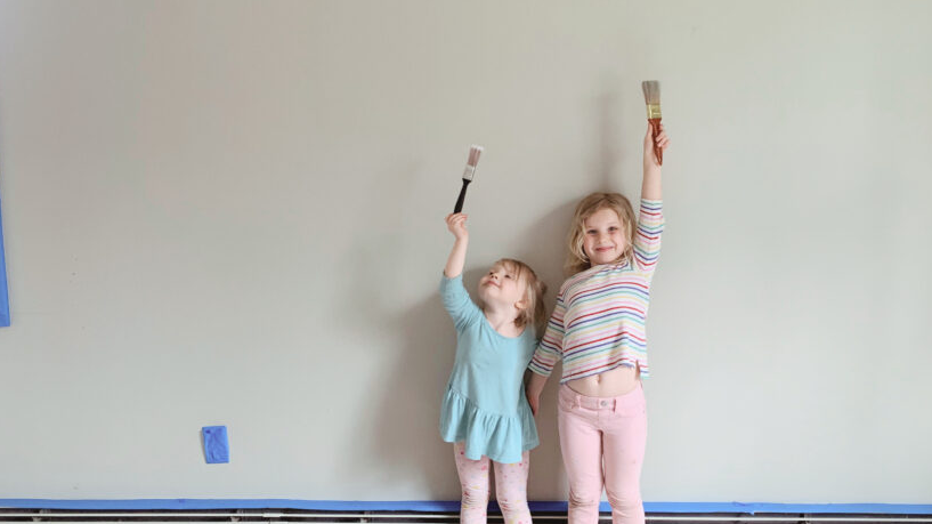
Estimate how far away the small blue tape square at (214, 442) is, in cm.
207.2
